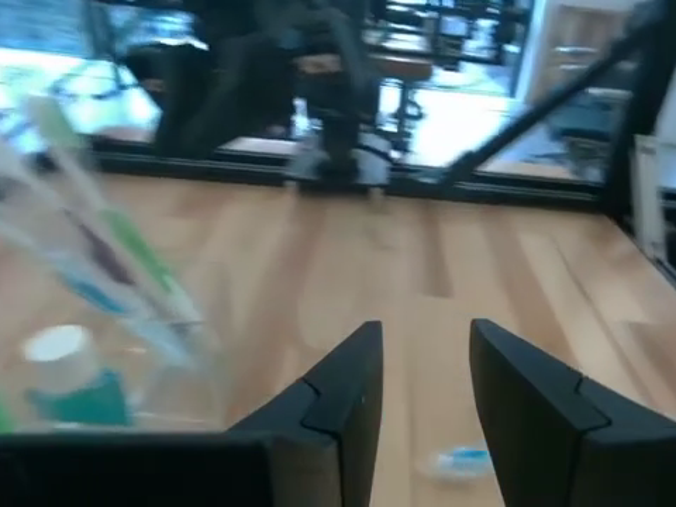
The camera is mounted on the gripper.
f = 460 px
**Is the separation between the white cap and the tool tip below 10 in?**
Yep.

